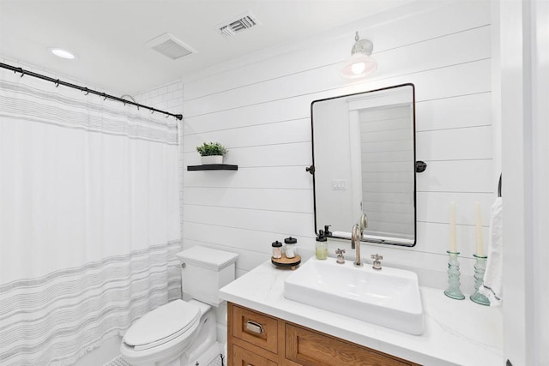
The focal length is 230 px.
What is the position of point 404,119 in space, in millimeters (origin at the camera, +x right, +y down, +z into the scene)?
(730, -357, 1314)

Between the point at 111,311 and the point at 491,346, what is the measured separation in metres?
2.21

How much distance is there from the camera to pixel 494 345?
83 cm

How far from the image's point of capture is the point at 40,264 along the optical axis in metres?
1.39

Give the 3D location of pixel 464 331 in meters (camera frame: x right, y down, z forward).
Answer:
(0.73, 0.57, 0.90)

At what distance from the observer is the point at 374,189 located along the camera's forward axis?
1.42m

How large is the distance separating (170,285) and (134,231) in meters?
0.65

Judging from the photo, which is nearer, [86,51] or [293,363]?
[293,363]

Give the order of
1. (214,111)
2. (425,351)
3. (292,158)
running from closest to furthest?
(425,351)
(292,158)
(214,111)

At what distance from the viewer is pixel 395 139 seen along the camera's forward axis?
1.34 m

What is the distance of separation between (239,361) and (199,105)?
1.95 meters

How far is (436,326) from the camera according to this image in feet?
3.06

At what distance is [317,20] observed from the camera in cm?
144

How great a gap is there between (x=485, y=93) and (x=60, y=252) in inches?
101

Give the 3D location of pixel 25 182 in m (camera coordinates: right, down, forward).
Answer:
(-1.44, 0.00, 1.35)

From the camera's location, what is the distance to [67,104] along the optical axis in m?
1.51

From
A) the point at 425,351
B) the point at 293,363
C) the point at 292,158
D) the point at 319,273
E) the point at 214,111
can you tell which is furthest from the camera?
the point at 214,111

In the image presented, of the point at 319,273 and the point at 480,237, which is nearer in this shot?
the point at 480,237

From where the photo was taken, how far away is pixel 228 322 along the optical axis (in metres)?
1.23

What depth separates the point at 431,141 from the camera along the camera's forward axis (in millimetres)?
1271

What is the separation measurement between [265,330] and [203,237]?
1203 mm

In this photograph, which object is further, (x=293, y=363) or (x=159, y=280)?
(x=159, y=280)

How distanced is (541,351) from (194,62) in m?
2.33
